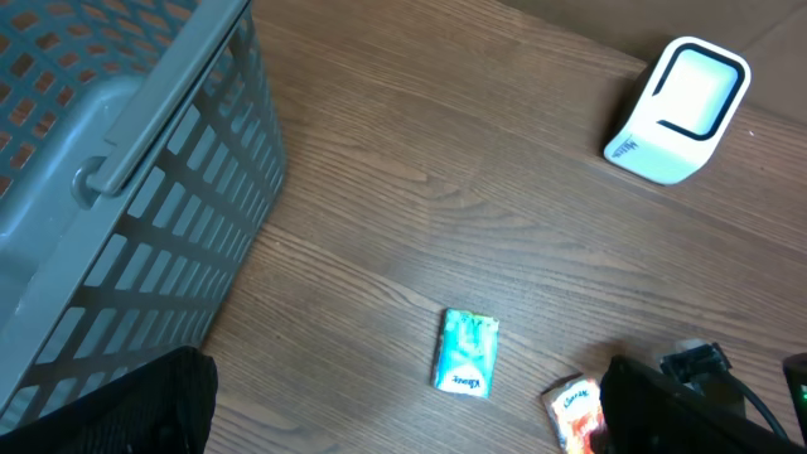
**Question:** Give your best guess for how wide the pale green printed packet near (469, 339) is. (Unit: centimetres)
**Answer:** 5 cm

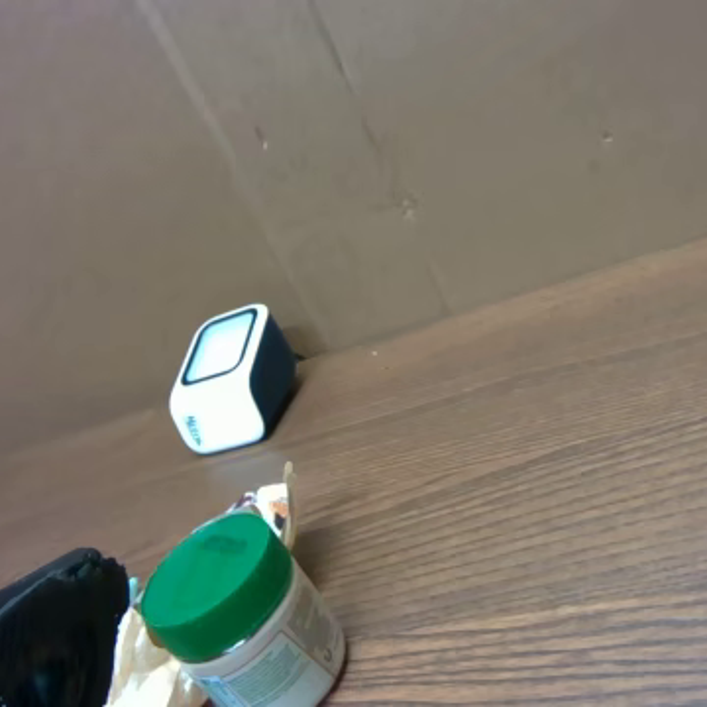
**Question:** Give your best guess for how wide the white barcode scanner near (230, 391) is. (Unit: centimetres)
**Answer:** 12 cm

